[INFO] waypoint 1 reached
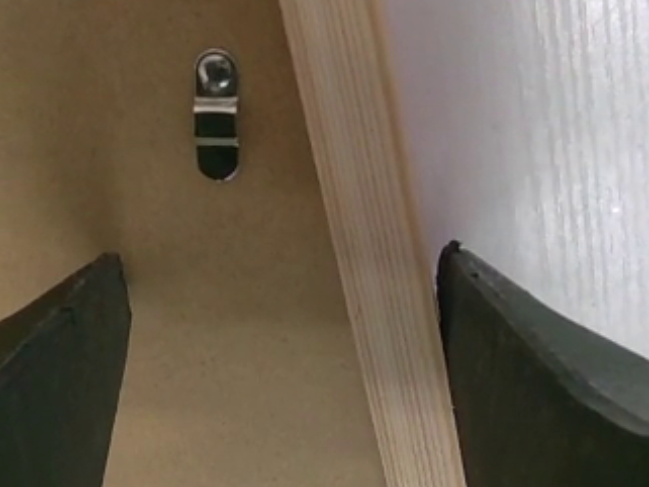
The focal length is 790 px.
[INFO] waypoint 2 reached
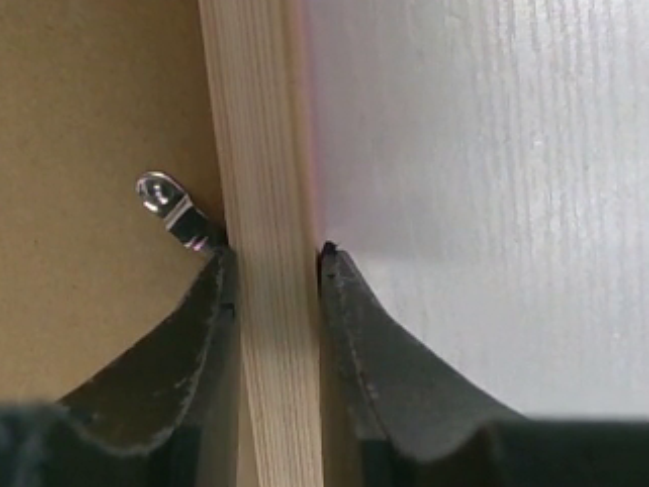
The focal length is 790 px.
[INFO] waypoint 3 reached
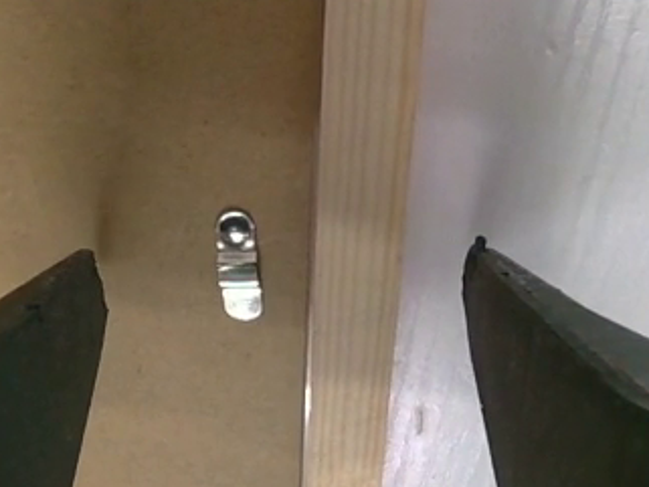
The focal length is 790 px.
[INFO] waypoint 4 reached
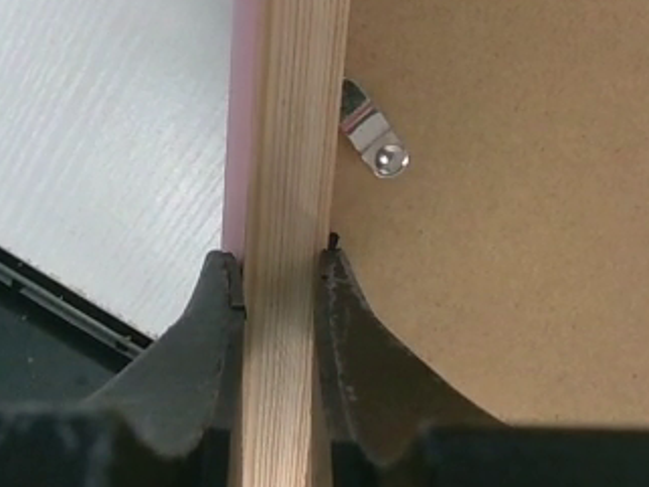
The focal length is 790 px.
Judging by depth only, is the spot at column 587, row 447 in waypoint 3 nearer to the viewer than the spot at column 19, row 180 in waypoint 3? Yes
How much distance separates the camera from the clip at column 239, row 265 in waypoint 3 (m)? About 0.16 m
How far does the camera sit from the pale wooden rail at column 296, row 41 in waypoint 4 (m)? About 0.12 m
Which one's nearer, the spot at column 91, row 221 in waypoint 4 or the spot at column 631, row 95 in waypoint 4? The spot at column 631, row 95 in waypoint 4
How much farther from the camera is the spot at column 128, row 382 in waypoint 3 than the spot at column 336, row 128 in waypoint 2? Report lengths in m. 0.03 m
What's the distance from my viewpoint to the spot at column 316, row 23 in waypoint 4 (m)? About 0.12 m
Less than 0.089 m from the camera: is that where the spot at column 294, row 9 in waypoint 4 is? No
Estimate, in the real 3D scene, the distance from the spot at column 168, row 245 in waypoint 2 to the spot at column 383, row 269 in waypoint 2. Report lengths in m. About 0.05 m
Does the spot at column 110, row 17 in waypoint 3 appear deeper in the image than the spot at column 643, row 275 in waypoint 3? No
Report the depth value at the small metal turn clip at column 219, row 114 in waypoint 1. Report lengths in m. About 0.14 m
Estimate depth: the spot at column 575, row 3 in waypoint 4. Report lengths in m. About 0.18 m
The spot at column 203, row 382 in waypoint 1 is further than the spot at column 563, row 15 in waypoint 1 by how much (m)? About 0.03 m
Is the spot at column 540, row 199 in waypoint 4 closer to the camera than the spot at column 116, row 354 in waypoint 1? No
